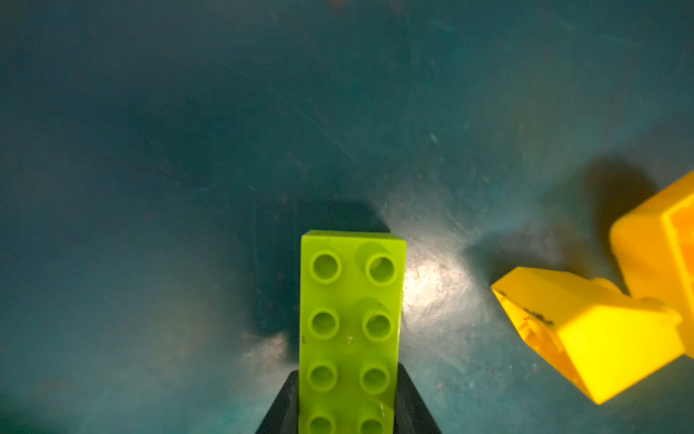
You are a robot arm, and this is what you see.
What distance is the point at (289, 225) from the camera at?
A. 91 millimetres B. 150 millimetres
A
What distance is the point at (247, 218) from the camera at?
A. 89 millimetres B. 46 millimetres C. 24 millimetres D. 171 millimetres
A
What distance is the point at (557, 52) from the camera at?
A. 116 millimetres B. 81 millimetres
B
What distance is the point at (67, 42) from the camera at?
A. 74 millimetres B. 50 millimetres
A
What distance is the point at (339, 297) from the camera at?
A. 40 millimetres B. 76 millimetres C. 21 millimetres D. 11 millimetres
B
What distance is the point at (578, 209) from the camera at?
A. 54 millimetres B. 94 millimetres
B
